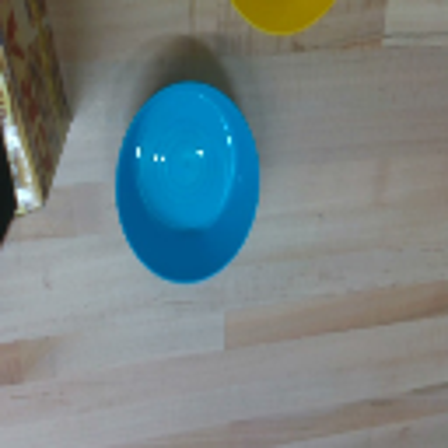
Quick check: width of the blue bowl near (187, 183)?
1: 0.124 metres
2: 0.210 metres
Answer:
1
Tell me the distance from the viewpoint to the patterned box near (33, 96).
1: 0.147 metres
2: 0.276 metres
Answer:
2
